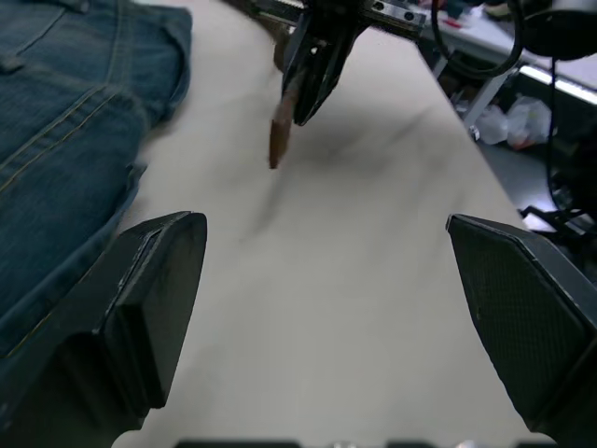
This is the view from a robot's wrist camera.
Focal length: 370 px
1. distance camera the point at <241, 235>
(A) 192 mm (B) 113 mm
(A) 192 mm
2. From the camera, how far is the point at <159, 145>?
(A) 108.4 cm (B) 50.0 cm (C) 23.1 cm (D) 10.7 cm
(C) 23.1 cm
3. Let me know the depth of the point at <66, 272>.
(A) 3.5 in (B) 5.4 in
(B) 5.4 in
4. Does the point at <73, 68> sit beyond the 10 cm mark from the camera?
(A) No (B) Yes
(B) Yes
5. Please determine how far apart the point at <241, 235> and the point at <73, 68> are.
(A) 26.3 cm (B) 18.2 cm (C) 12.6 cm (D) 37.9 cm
(B) 18.2 cm
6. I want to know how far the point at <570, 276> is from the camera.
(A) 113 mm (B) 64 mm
(B) 64 mm
